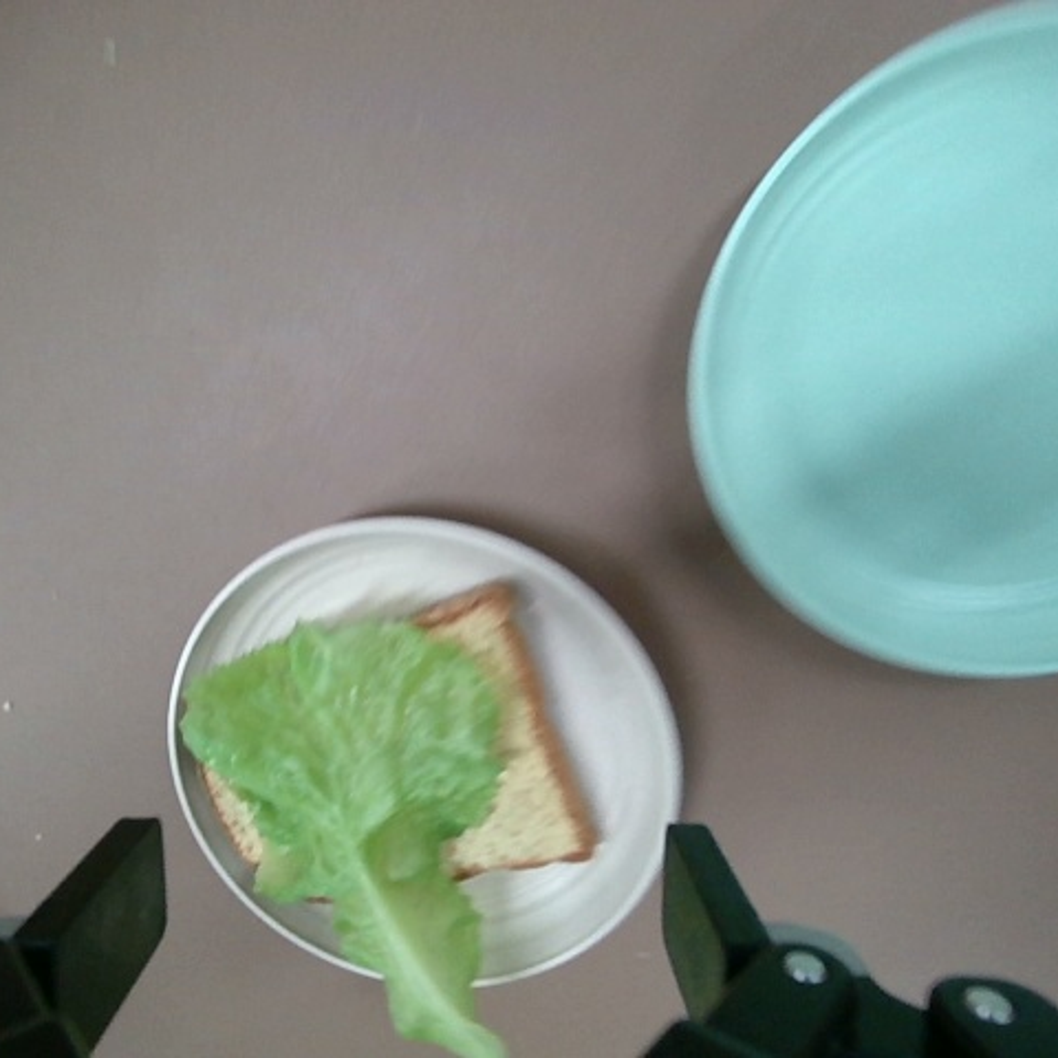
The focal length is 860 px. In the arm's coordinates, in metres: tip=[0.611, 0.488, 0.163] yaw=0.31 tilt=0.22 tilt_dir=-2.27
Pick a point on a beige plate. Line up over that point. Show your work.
Beige plate: pixel (616, 726)
Going straight down, the gripper lands at: (525, 597)
Offset right in the image: about 0.034 m
Offset up in the image: about -0.052 m
Image right, in the arm's axes = (cos(yaw), sin(yaw)) = (cos(0.31), sin(0.31)) = (0.952, 0.305)
Image up, in the arm's axes = (-sin(yaw), cos(yaw)) = (-0.305, 0.952)
Move = offset right * image right + offset up * image up = 0.034 * (0.952, 0.305) + (-0.052) * (-0.305, 0.952) = (0.048, -0.039) m
New position = tip + move = (0.611, 0.488) + (0.048, -0.039) = (0.659, 0.449) m
Distance to move = sqrt(0.048^2 + (-0.039)^2) = 0.062 m
Already lined up (within 0.02 m)? 0.062 >= 0.02, so no
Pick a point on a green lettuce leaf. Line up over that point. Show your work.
Green lettuce leaf: pixel (349, 739)
Going straight down, the gripper lands at: (525, 597)
Offset right in the image: about -0.059 m
Offset up in the image: about -0.045 m
Image right, in the arm's axes = (cos(yaw), sin(yaw)) = (cos(0.31), sin(0.31)) = (0.952, 0.305)
Image up, in the arm's axes = (-sin(yaw), cos(yaw)) = (-0.305, 0.952)
Move = offset right * image right + offset up * image up = -0.059 * (0.952, 0.305) + (-0.045) * (-0.305, 0.952) = (-0.042, -0.061) m
New position = tip + move = (0.611, 0.488) + (-0.042, -0.061) = (0.569, 0.427) m
Distance to move = sqrt((-0.042)^2 + (-0.061)^2) = 0.074 m
Already lined up (within 0.02 m)? 0.074 >= 0.02, so no
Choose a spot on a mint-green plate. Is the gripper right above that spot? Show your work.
Mint-green plate: pixel (935, 397)
Going straight down, the gripper lands at: (525, 597)
Offset right in the image: about 0.135 m
Offset up in the image: about 0.073 m
Image right, in the arm's axes = (cos(yaw), sin(yaw)) = (cos(0.31), sin(0.31)) = (0.952, 0.305)
Image up, in the arm's axes = (-sin(yaw), cos(yaw)) = (-0.305, 0.952)
Move = offset right * image right + offset up * image up = 0.135 * (0.952, 0.305) + 0.073 * (-0.305, 0.952) = (0.106, 0.111) m
New position = tip + move = (0.611, 0.488) + (0.106, 0.111) = (0.717, 0.599) m
Distance to move = sqrt(0.106^2 + 0.111^2) = 0.153 m
Lined up (within 0.02 m)? 0.153 >= 0.02, so no
